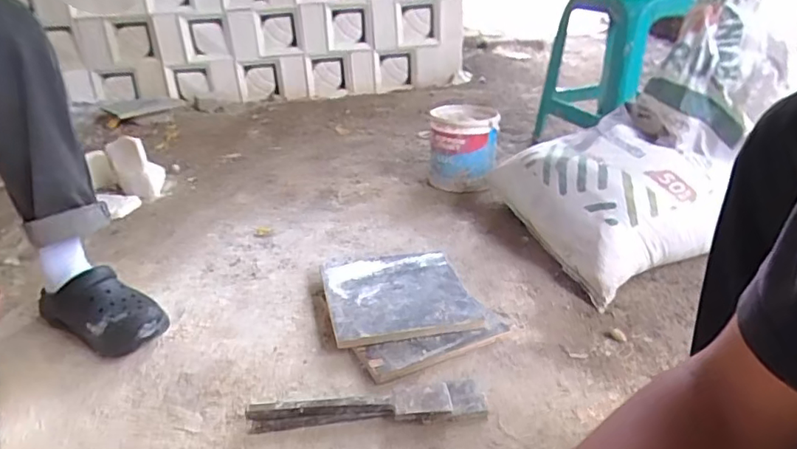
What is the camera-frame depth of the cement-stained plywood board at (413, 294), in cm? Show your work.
Edges: (332, 332), (484, 309)
True size across the line of sight ≈ 28.5 cm
Size in pixels = sqrt((484 - 332)^2 + (332 - 309)^2) = 154 px
Focal length ≈ 550 px
Depth = focal length * true size / size in pixels = 550 * 28.5 / 154 = 101.8 cm
